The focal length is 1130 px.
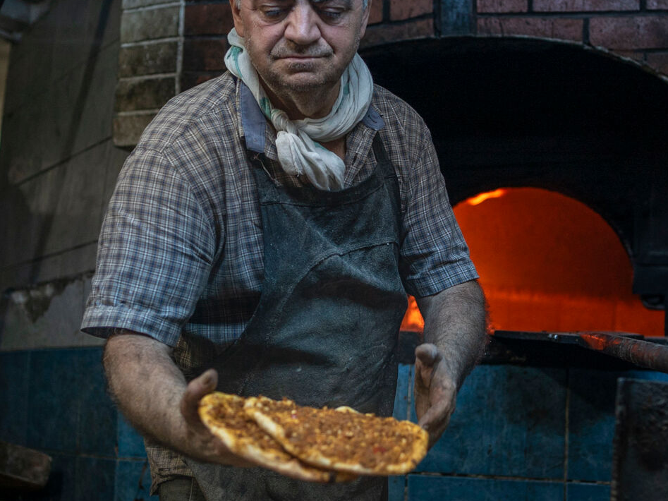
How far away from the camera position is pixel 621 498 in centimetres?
169

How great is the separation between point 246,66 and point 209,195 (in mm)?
313

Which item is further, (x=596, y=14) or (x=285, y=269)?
(x=596, y=14)

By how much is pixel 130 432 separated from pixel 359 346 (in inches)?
68.2

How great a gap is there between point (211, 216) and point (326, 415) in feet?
1.96

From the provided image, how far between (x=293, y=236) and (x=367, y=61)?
1.74 metres

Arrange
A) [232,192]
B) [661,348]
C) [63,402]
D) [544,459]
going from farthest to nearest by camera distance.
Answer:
[63,402] → [544,459] → [232,192] → [661,348]

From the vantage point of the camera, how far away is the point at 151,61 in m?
4.00

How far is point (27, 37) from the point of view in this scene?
5.64 metres

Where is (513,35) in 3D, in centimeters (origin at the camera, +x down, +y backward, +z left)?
(-71, -379, -60)

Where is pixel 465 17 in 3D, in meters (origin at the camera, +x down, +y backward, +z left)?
(-0.78, -3.81, -0.44)

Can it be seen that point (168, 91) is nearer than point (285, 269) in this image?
No

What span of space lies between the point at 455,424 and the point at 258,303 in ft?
4.98

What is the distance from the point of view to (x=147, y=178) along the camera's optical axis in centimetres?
224

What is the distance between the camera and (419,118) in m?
2.65

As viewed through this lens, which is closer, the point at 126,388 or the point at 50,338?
the point at 126,388

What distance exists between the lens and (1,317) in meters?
4.89

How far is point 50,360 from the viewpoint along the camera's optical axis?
14.7 ft

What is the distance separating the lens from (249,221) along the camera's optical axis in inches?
92.5

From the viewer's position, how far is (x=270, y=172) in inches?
94.8

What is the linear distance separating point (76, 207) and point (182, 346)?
8.15ft

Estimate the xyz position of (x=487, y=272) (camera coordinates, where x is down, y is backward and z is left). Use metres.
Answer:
(0.12, -6.05, -0.82)

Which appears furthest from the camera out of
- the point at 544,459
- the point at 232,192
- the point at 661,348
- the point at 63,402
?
the point at 63,402
